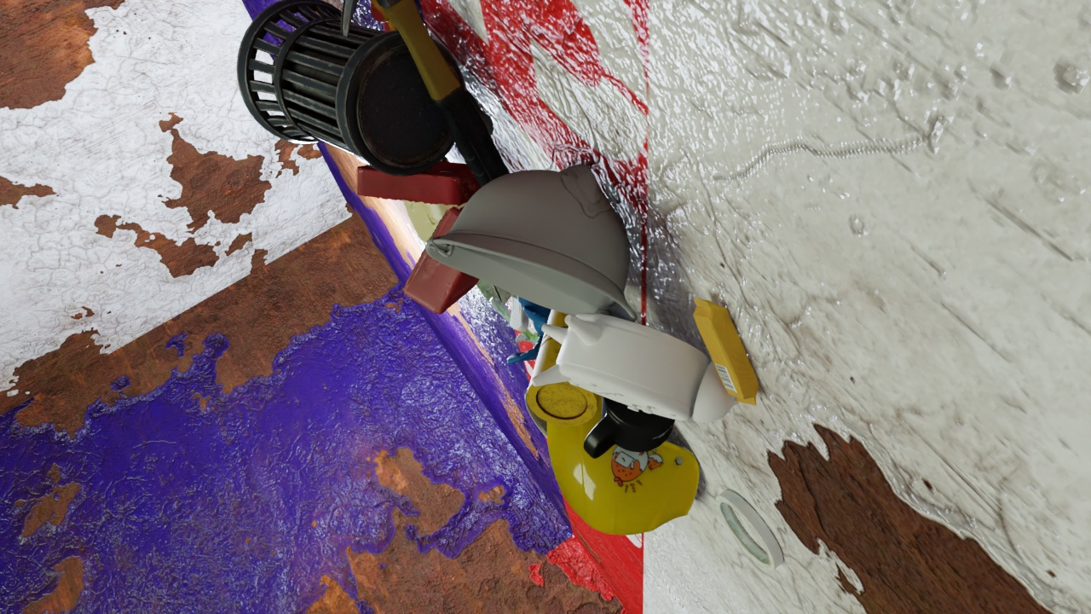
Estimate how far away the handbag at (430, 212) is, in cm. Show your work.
Edges: (467, 167), (412, 226)
Physical size ≈ 12.1 cm
Apparent size = √((467 − 412)² + (226 − 167)²) = 81 px
Focal length ≈ 780 px
Distance from the camera = focal length × physical size / apparent size = 780 × 12.1 / 81 = 116.5 cm
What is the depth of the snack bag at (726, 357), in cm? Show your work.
Edges: (705, 300), (751, 404)
Physical size ≈ 8.9 cm
Apparent size = √((751 − 705)² + (404 − 300)²) = 114 px
Distance from the camera = focal length × physical size / apparent size = 780 × 8.9 / 114 = 60.9 cm
